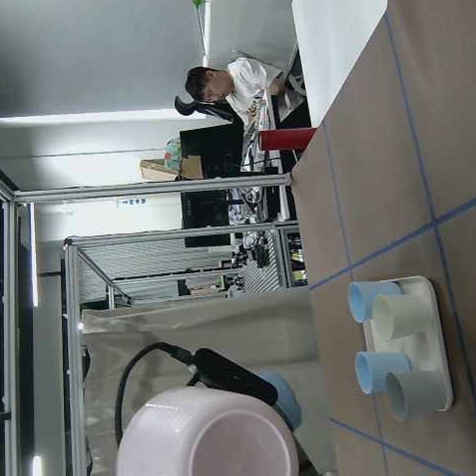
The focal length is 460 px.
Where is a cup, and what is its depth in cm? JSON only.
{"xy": [374, 365], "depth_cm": 83.9}
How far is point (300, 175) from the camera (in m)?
1.48
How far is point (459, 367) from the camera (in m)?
0.71
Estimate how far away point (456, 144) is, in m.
0.66
